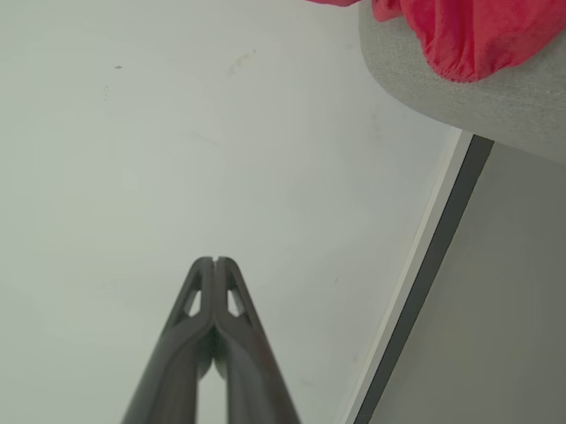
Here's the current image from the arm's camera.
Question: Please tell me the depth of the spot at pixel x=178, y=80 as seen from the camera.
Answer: The depth is 0.507 m.

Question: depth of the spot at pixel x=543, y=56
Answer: That's 0.199 m.

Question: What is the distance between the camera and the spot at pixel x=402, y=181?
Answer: Roughly 0.645 m.

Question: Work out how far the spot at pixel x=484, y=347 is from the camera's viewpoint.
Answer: About 0.625 m from the camera.

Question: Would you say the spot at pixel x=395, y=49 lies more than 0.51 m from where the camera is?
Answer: Nope.

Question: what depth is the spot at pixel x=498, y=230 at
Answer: Estimated at 0.632 m.

